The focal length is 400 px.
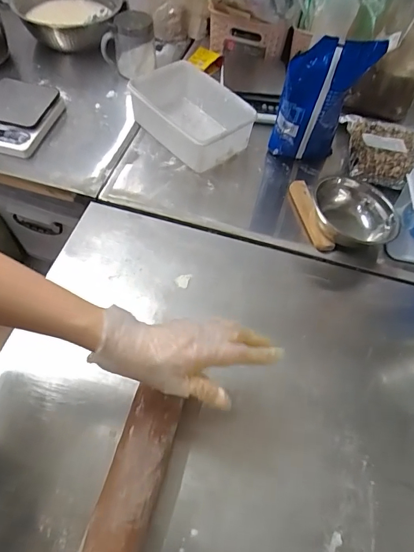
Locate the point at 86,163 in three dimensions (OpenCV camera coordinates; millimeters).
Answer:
(-214, -200, 712)

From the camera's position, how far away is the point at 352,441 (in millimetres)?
507

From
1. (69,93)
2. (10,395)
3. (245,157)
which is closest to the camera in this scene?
(10,395)

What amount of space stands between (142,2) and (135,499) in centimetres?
103.3

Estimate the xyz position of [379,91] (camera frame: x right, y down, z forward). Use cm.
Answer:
(35.2, -37.6, 81.9)

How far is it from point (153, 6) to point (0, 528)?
1.09 meters

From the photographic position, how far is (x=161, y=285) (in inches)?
24.38

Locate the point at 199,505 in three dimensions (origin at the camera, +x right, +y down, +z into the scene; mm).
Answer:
(-8, 264, 462)

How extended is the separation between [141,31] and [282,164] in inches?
15.42

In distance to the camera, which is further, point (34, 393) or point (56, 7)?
point (56, 7)

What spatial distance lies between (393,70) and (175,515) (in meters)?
0.92

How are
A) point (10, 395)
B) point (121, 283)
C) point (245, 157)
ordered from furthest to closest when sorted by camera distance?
point (245, 157), point (121, 283), point (10, 395)

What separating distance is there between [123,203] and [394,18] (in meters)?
0.64

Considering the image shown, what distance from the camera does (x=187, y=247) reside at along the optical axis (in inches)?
25.73

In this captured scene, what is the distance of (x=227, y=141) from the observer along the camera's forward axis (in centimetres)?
75.8

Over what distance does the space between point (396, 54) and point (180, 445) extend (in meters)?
0.83

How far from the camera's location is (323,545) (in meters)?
0.44

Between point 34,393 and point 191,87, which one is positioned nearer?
point 34,393

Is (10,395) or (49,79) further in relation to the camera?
(49,79)

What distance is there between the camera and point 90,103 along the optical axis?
86.8cm

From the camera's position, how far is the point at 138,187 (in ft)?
2.33

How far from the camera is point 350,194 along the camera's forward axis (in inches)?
27.73

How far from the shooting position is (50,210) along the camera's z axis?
106.6 centimetres
